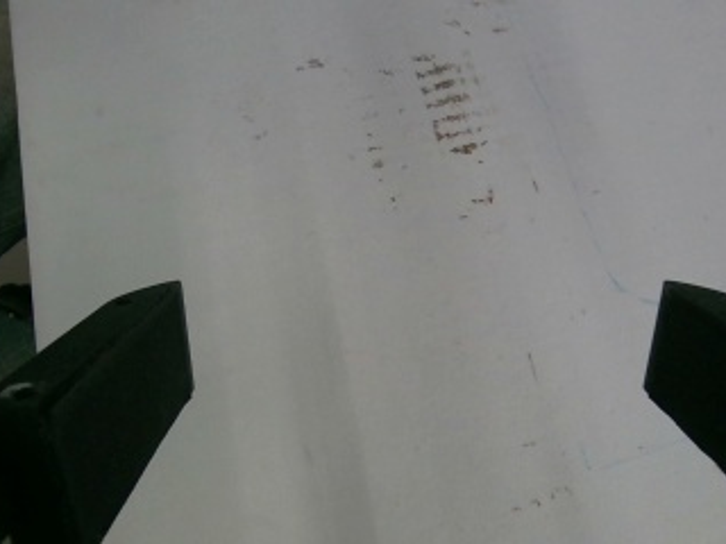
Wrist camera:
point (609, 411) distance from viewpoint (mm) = 260
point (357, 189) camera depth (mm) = 277
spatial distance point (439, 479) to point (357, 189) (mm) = 157
